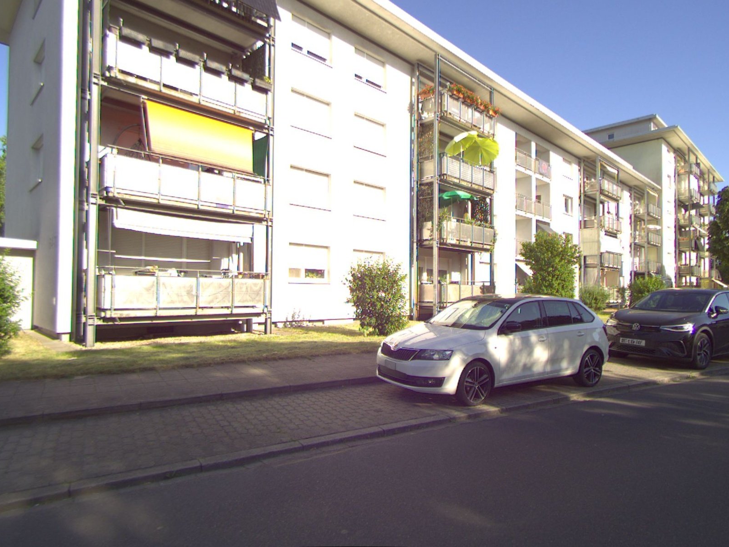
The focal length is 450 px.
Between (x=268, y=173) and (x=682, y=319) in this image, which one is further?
(x=268, y=173)

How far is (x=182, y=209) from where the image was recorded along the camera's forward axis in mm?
12024

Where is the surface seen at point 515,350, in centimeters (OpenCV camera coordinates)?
(220, 108, 657)

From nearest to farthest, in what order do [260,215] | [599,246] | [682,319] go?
[682,319] < [260,215] < [599,246]

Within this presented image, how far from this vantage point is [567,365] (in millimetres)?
7215

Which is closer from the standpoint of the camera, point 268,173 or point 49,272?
point 49,272

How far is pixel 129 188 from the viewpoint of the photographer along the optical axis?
35.5ft

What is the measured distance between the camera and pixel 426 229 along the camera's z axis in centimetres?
2079

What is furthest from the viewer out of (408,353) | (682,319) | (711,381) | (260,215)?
(260,215)

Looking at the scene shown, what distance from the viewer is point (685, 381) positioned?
7.88m

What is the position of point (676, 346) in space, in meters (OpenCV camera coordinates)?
(6.25, 1.40, 9.09)

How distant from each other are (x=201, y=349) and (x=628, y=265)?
4741cm

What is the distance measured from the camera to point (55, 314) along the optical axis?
1113 cm

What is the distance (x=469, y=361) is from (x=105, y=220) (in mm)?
10885

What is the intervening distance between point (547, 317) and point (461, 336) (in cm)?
178

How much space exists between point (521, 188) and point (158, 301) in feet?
85.1

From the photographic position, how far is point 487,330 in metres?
6.42

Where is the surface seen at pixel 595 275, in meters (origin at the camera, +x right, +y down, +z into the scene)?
(17.88, 0.15, 35.04)

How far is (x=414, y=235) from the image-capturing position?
68.8ft

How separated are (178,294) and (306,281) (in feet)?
19.3

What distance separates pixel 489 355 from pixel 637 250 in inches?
2029

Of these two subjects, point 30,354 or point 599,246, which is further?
point 599,246

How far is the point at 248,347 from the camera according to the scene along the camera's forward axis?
30.0ft
